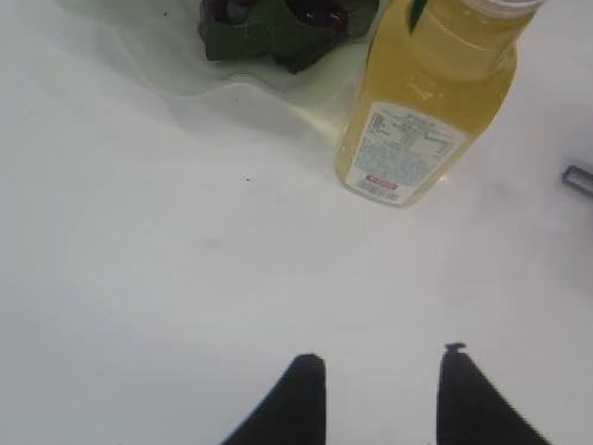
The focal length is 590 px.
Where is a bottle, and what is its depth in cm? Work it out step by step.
Location: (441, 62)
Endpoints: (373, 41), (501, 103)
Apparent span = sqrt((501 - 373)^2 + (103 - 41)^2) = 142 px
True span: about 5.7 cm
Distance = focal length * true span / apparent span = 590 * 5.7 / 142 = 23.7 cm
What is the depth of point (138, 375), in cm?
31.5
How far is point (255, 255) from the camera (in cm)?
33.9
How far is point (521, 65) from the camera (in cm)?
39.7
